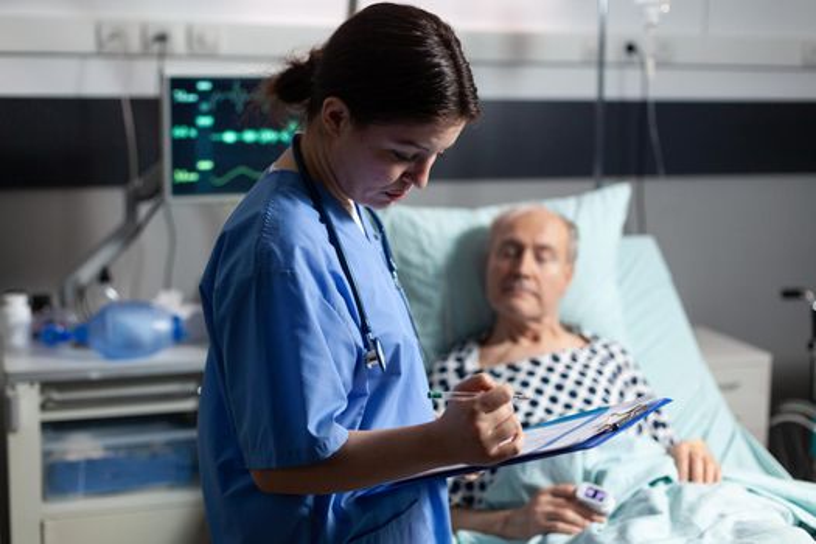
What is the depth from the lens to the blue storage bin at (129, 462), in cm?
256.2
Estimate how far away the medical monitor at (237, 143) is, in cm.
265.4
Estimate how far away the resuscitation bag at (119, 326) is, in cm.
252.1
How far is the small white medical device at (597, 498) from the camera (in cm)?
201.4
